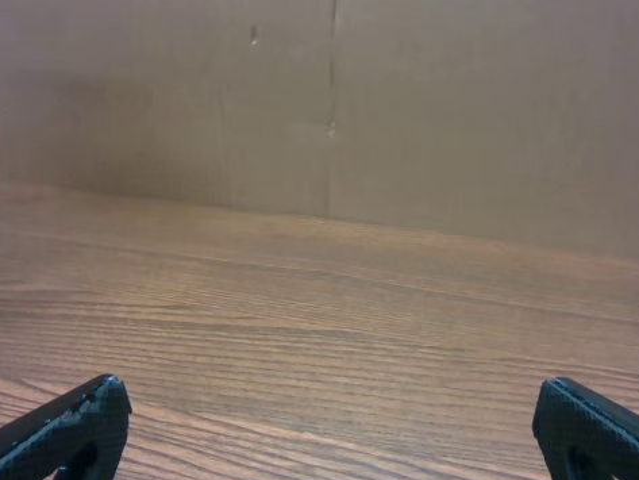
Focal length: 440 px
Prompt: Of the two, pixel x=223, y=249 and pixel x=372, y=353, which is closest to the camera?
Response: pixel x=372, y=353

Prompt: Pixel x=223, y=249 to pixel x=403, y=403, how far?
Response: 30.4cm

Prompt: pixel x=546, y=181 further than 34cm from cam
Answer yes or no.
Response: yes

Prompt: Between pixel x=299, y=373 and pixel x=35, y=331, what's the distance?
Response: 23.8cm

Prompt: camera to pixel x=403, y=403 distance pls
Response: 33.5cm

